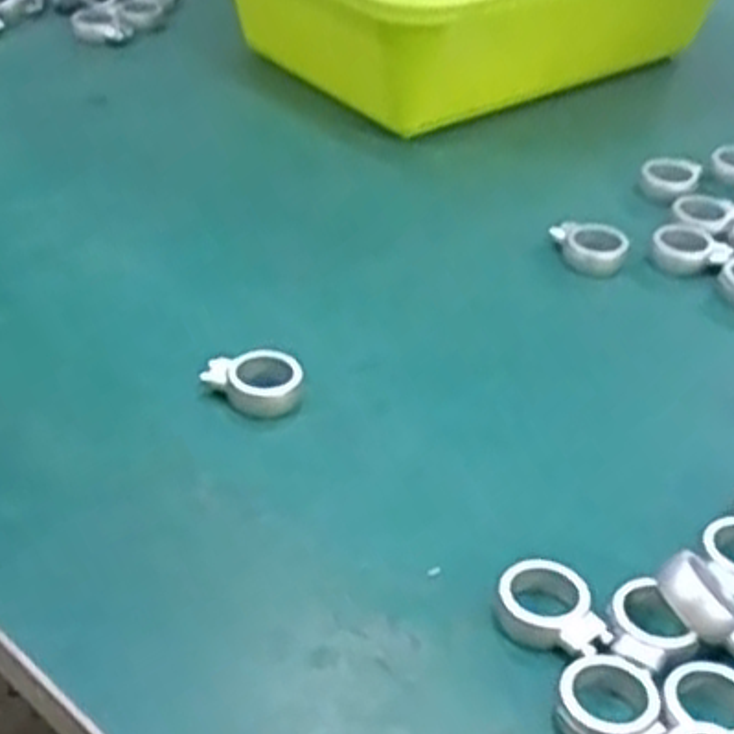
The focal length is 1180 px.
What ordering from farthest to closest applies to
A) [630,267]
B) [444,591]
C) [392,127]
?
[392,127]
[630,267]
[444,591]

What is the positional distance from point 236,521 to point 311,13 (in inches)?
11.89

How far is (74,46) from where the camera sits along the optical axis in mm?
647

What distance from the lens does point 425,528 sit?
36.3 centimetres

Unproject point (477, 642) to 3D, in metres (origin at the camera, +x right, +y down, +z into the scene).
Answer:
(0.031, 0.077, 0.325)

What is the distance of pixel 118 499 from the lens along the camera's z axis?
0.360 metres

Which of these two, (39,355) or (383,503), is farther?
(39,355)

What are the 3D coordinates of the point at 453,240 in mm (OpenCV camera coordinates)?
(36, -53, 508)

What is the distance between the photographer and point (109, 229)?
49.1 cm

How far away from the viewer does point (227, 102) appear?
610 mm

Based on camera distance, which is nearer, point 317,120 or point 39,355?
point 39,355

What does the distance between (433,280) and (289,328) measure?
70 mm

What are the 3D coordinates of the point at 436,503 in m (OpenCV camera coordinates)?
(0.022, 0.043, 0.373)

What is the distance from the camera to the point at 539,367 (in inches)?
17.24

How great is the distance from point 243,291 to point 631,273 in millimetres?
160

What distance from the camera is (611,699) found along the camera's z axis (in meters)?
0.309

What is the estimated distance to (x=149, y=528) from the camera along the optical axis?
0.351 m

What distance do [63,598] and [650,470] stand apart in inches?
7.69

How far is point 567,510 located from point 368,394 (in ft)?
0.276

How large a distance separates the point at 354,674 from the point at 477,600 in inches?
1.85

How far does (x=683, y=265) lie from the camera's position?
49.3cm

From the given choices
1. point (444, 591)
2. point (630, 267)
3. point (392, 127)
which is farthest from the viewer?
point (392, 127)

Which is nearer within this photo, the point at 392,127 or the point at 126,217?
the point at 126,217
